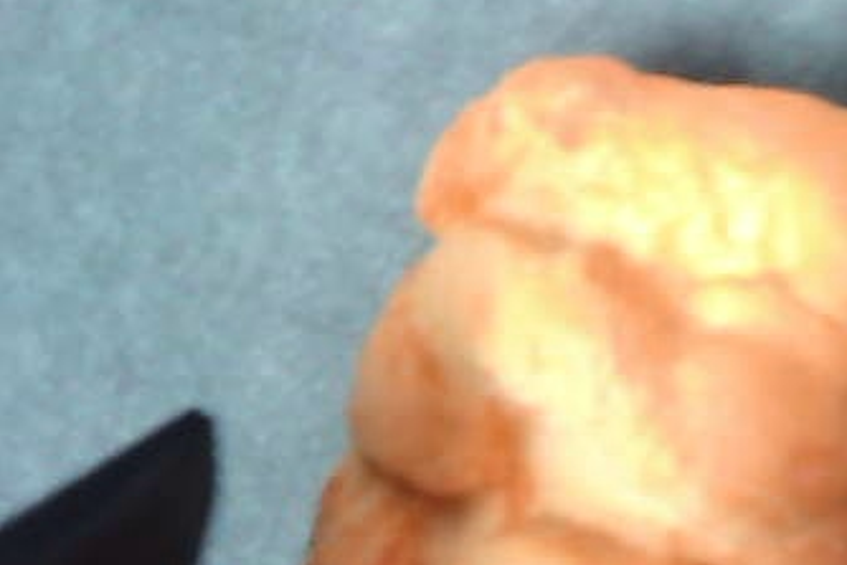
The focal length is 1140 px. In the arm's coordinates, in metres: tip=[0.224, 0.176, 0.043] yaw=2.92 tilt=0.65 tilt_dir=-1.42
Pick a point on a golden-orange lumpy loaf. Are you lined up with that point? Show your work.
Golden-orange lumpy loaf: at (622, 426)
Where the gripper would land if it went straight down: (554, 443)
Offset right in the picture ≈ 0.012 m
Offset up in the picture ≈ 0.002 m
Picture right, in the arm's axes = (cos(yaw), sin(yaw)) = (cos(2.92), sin(2.92)) = (-0.976, 0.220)
Picture up, in the arm's axes = (-sin(yaw), cos(yaw)) = (-0.220, -0.976)
Move = offset right × picture right + offset up × picture up = 0.012 × (-0.976, 0.220) + 0.002 × (-0.220, -0.976) = (-0.012, 0.001) m
Target = tip + move = (0.224, 0.176) + (-0.012, 0.001) = (0.212, 0.177) m
Length of the move = √((-0.012)² + 0.001²) = 0.012 m
Lined up (within 0.02 m)? 0.012 < 0.02, so yes
